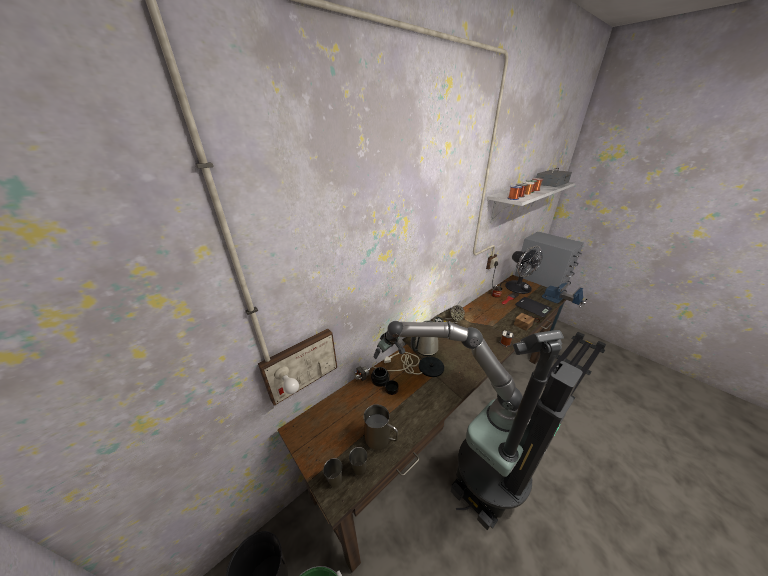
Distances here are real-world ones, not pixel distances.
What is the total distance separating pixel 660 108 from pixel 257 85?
112.36 inches

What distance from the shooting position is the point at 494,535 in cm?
154.2

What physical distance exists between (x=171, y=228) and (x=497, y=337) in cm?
179.2

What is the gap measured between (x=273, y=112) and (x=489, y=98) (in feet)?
3.94

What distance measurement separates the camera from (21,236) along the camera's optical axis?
60.6 cm

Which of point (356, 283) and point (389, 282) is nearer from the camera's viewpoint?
point (356, 283)

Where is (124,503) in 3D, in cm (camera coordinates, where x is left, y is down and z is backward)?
(94.5, 78.5, -99.5)

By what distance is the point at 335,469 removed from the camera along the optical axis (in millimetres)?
1123

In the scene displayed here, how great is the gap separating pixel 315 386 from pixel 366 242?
0.79 meters

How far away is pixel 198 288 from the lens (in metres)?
0.88

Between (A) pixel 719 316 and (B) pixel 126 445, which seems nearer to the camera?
(B) pixel 126 445

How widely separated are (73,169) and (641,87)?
329.6 centimetres

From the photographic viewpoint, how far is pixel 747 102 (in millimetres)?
1769

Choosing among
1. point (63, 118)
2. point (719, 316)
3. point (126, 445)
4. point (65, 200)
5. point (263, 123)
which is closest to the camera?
point (63, 118)

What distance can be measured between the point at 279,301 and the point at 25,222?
2.130ft

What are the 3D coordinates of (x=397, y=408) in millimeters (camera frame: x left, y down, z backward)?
(-68, 611, -1386)

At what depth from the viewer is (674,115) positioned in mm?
2013

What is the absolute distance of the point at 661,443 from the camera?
1.97 metres

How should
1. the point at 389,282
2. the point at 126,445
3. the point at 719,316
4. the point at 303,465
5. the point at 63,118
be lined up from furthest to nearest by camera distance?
the point at 719,316, the point at 389,282, the point at 303,465, the point at 126,445, the point at 63,118

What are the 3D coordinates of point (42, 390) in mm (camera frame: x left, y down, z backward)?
(910, 273, -728)

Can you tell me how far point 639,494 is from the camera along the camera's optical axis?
1701mm

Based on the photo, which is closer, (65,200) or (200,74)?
(65,200)

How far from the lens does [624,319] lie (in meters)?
2.69
